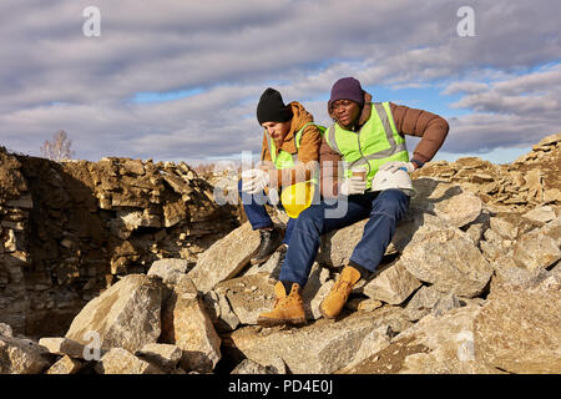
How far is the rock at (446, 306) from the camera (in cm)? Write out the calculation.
Endpoints: (431, 311), (459, 298)
Physical size ≈ 28.9 cm
Size in pixels = sqrt((459 - 431)^2 + (311 - 298)^2) = 31 px
Focal length ≈ 450 px
Depth = focal length * physical size / size in pixels = 450 * 28.9 / 31 = 419.5 cm
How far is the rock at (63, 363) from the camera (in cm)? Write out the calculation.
Endpoints: (49, 367), (81, 367)
Physical size ≈ 23.1 cm
Size in pixels = 81 - 49 = 32 px
Depth = focal length * physical size / size in pixels = 450 * 23.1 / 32 = 324.8 cm
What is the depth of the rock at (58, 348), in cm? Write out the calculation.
Endpoints: (38, 342), (83, 350)
Physical size ≈ 35.8 cm
Size in pixels = sqrt((83 - 38)^2 + (350 - 342)^2) = 46 px
Depth = focal length * physical size / size in pixels = 450 * 35.8 / 46 = 350.2 cm
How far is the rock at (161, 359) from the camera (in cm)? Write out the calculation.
Endpoints: (141, 347), (177, 368)
Physical size ≈ 33.8 cm
Size in pixels = sqrt((177 - 141)^2 + (368 - 347)^2) = 42 px
Depth = focal length * physical size / size in pixels = 450 * 33.8 / 42 = 362.1 cm
